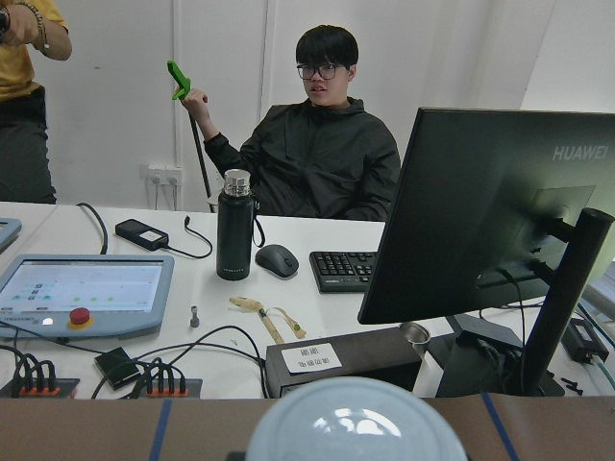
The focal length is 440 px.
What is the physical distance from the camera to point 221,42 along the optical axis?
208.5cm

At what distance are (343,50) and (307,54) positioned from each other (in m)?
0.115

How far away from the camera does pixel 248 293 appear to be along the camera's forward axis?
34.79 inches

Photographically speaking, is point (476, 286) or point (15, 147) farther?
point (15, 147)

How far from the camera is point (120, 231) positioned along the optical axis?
1006 mm

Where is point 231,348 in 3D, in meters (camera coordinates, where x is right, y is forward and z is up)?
(-0.131, 0.748, -0.201)

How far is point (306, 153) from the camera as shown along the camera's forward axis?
4.826 ft

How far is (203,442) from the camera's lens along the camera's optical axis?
47.9 centimetres

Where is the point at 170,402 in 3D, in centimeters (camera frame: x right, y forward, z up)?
(-16.1, 51.7, -20.3)

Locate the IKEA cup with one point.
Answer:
(356, 426)

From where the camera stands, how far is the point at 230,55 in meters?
2.117

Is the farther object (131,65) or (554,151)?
(131,65)

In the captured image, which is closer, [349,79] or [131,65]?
[349,79]

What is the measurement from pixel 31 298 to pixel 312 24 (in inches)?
70.68

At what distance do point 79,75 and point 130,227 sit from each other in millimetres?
1439

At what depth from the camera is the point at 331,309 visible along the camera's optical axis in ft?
2.851

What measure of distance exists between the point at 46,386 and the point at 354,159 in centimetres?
106.9

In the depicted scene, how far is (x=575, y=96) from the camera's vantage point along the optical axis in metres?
1.705
